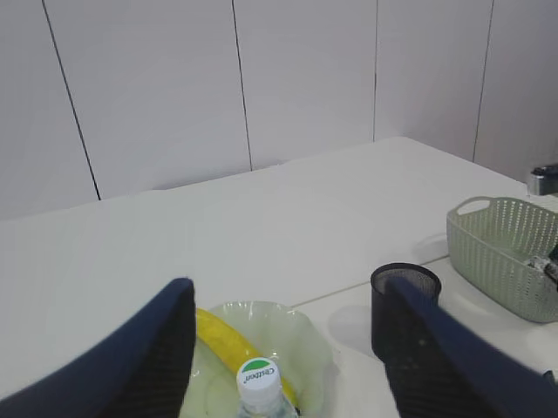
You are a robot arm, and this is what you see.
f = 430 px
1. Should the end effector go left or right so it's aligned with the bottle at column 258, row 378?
left
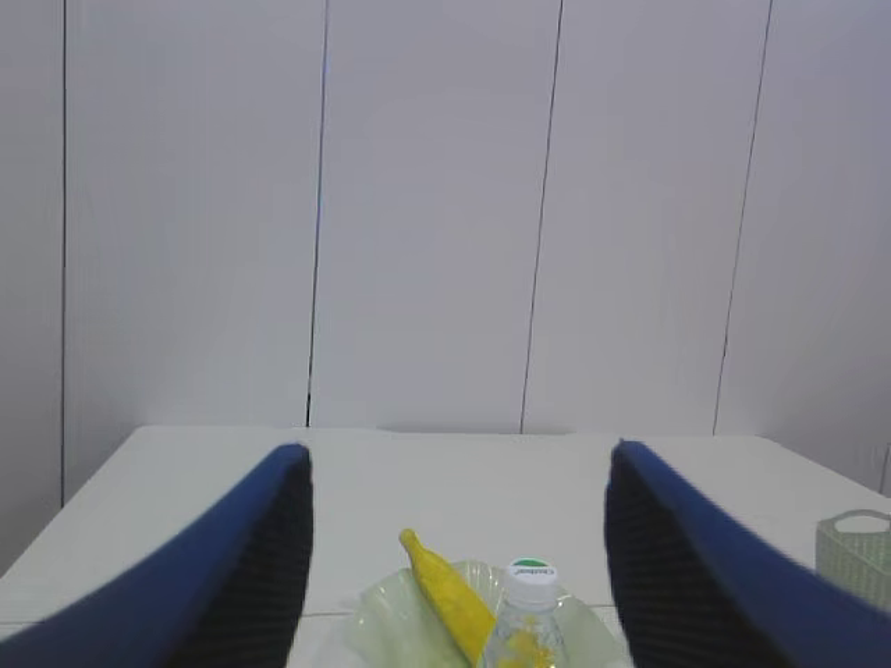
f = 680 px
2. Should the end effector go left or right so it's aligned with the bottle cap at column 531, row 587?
right
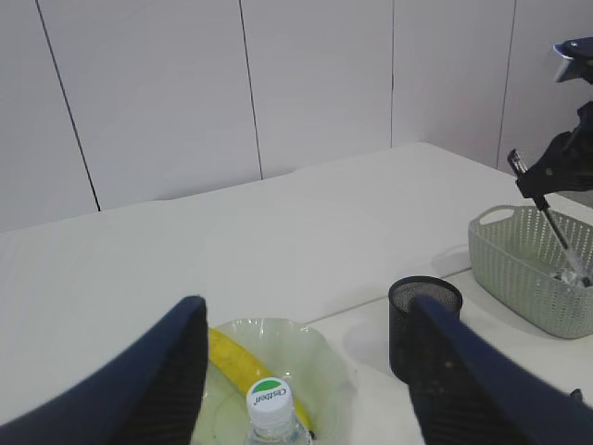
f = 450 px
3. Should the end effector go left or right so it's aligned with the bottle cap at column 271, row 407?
left
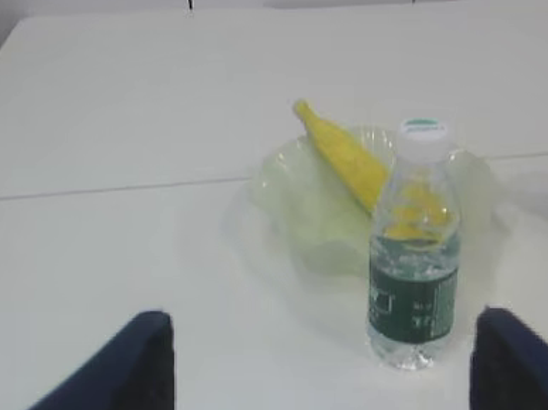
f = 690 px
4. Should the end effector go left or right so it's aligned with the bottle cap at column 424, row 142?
right
